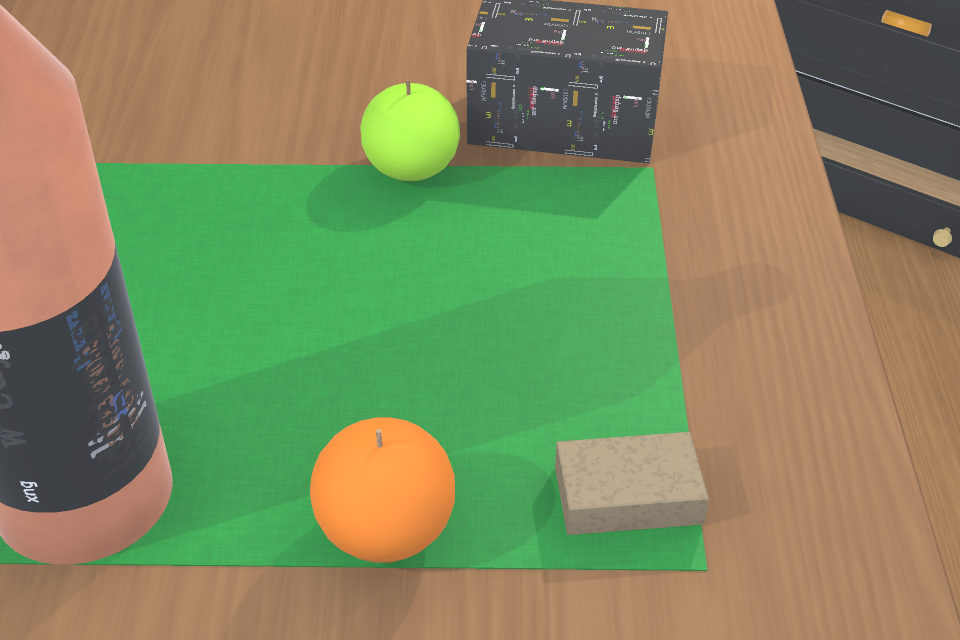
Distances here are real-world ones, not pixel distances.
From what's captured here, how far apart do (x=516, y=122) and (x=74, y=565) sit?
1.296 feet

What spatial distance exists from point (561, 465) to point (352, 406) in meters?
0.124

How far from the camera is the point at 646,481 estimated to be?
0.649 m

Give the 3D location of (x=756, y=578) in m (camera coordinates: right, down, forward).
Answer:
(0.131, 0.123, 0.635)

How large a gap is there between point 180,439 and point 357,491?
0.140 metres

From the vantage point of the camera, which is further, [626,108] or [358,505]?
[626,108]

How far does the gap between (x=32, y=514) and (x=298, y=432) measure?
0.469ft

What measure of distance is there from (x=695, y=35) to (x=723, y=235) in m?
0.225

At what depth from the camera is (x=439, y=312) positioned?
76.5cm

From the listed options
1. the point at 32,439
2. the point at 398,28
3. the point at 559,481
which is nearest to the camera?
the point at 32,439

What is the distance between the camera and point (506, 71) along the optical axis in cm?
83.7

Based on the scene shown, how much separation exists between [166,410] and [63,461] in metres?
0.122

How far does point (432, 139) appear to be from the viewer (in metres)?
0.815

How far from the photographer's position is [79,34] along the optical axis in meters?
0.977

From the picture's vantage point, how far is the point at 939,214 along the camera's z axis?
202.4cm

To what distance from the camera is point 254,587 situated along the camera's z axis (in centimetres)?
63.1

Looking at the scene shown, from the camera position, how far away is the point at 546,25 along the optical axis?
849 millimetres

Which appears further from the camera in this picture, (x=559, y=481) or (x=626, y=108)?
(x=626, y=108)

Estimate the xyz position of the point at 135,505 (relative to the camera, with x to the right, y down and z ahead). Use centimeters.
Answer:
(-16.3, 8.8, 63.5)

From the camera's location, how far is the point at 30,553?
2.092 feet

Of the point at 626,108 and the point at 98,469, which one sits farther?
the point at 626,108

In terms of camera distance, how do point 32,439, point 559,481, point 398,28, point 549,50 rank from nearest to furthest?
point 32,439, point 559,481, point 549,50, point 398,28

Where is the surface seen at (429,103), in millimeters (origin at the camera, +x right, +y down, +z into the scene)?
(-31, -132, 818)
